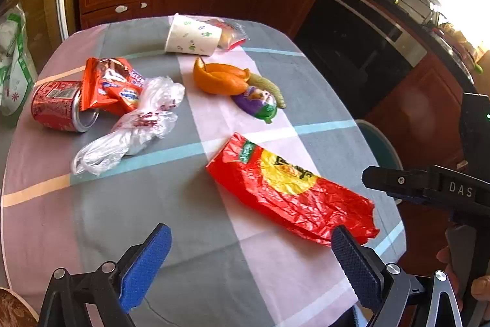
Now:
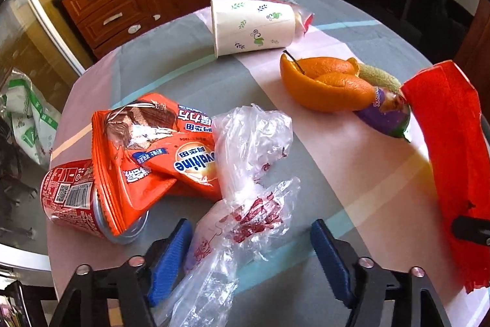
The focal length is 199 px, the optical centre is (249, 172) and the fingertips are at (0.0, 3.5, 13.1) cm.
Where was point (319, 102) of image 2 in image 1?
[208, 86]
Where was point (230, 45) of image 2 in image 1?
[174, 46]
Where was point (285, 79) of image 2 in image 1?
[193, 70]
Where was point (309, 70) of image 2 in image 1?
[209, 68]
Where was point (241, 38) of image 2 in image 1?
[182, 43]
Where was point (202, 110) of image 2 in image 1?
[143, 76]
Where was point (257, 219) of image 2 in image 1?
[147, 119]
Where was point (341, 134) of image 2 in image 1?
[217, 107]
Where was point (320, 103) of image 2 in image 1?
[208, 87]
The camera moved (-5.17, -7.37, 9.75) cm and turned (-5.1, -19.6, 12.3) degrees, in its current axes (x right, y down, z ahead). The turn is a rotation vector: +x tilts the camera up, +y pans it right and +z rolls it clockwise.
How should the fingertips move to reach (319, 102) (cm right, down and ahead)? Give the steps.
In image 1: (208, 86)
Lens distortion: too large to triangulate
Depth by eye: about 13.6 cm
Right of the camera: about 5.2 cm
Down from the camera: about -5.2 cm
Offset = (right, down, depth) - fingertips = (5.2, -5.2, 13.6) - (0.0, 3.5, 13.1) = (5.2, -8.7, 0.5) cm
Between the fingers? no
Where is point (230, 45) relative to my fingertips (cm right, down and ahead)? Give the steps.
In image 1: (174, 46)
Lens distortion: too large to triangulate
Depth by eye: about 16.3 cm
Right of the camera: about -1.9 cm
Down from the camera: about -12.2 cm
Offset = (right, down, depth) - fingertips = (-1.9, -12.2, 16.3) - (0.0, 3.5, 13.1) = (-1.9, -15.7, 3.2) cm
Between the fingers? no
